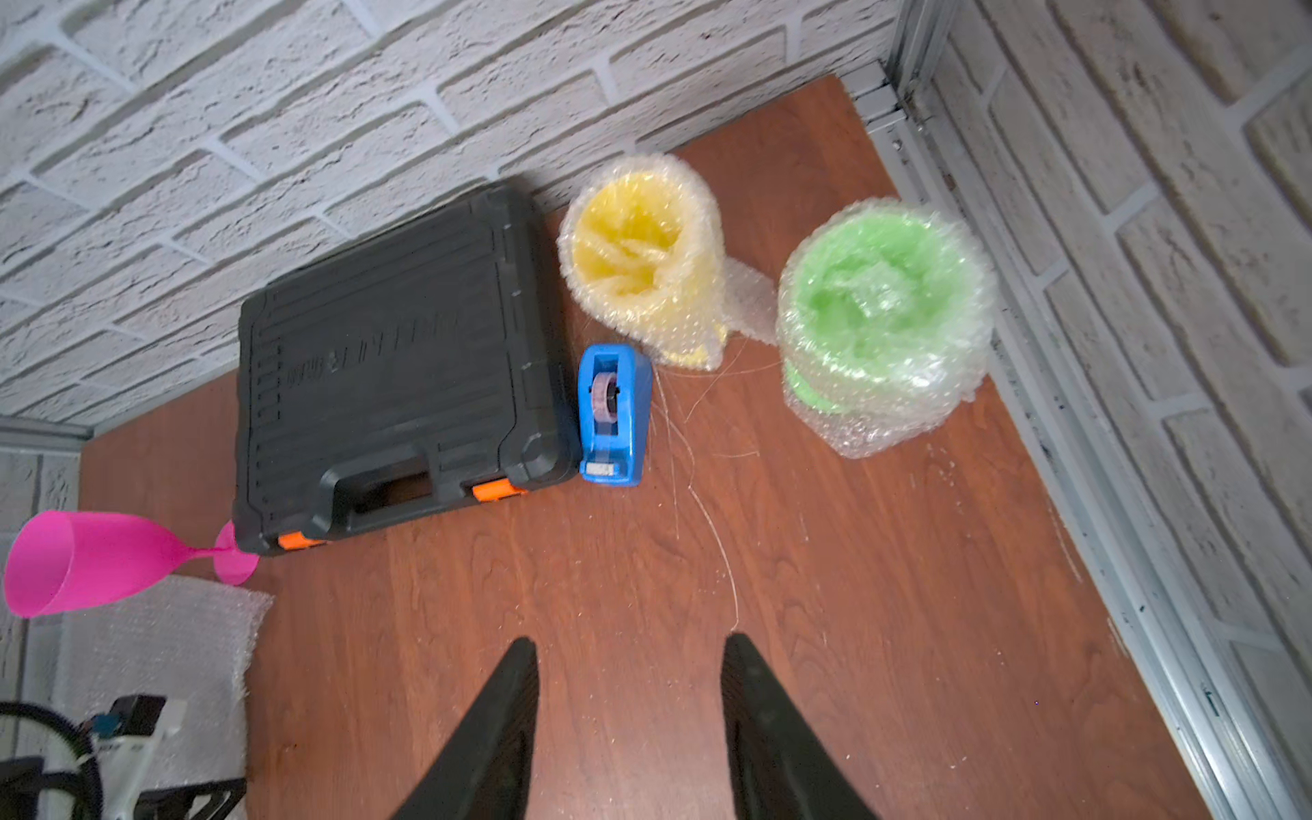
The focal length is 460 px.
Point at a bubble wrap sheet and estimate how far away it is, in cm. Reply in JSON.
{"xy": [171, 641], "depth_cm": 55.2}
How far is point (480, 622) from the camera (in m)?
0.447
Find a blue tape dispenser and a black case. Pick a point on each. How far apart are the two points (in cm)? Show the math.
Blue tape dispenser: pixel (612, 368), depth ~ 42.3 cm
Black case: pixel (403, 377), depth ~ 43.6 cm
Difference across the image ~ 19.9 cm
Depth difference = 43.6 - 42.3 = 1.3 cm
Straight-line distance = sqrt(difference across the image**2 + depth difference**2) = sqrt(19.9**2 + 1.3**2) = 19.9 cm
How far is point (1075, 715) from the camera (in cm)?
31.3
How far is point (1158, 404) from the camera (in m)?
0.313
